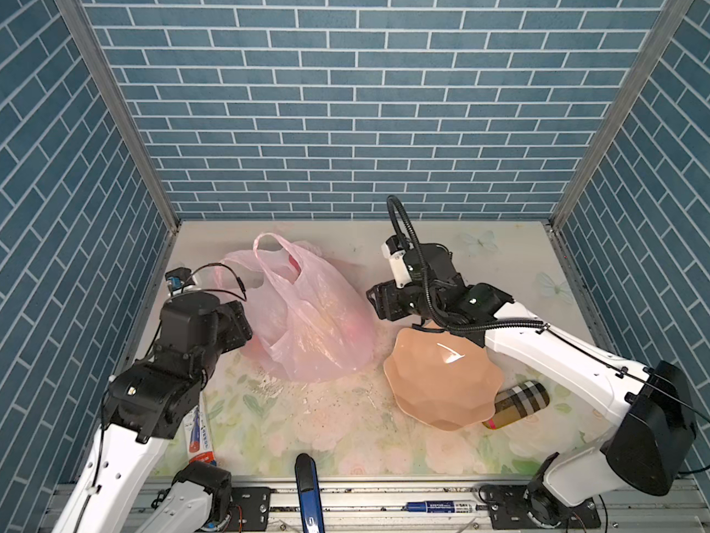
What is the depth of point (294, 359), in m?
0.82
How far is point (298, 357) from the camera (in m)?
0.82
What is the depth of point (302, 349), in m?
0.84
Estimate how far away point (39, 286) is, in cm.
72.9
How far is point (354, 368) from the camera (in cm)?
86.0
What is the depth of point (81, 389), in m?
0.85
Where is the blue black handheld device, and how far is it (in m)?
(306, 475), 0.774 m
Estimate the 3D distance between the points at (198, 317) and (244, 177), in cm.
72.4
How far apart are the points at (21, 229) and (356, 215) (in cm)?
82.0
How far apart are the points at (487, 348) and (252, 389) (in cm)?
55.5
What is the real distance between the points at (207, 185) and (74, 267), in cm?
44.4
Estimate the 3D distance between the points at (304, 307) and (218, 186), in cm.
53.6
